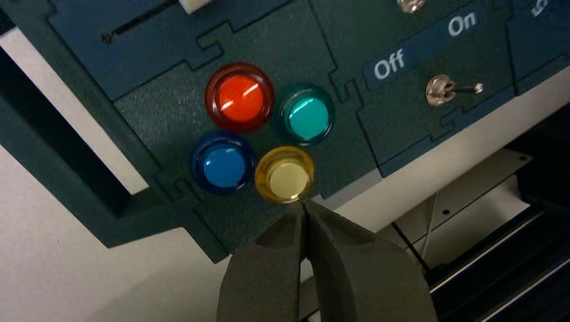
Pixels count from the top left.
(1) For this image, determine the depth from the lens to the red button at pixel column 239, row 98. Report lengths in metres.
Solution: That's 0.135 m.
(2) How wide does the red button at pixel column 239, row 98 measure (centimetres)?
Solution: Somewhere near 3.2 cm.
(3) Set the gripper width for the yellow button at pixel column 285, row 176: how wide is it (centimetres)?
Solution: It measures about 3.3 cm.
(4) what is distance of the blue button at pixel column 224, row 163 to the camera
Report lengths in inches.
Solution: Close to 5.6 in.
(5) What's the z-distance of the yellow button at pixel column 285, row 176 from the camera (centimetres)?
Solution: I'd say 15.3 cm.
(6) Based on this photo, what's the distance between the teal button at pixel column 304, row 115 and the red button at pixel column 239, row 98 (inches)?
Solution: Somewhere around 1.3 in.
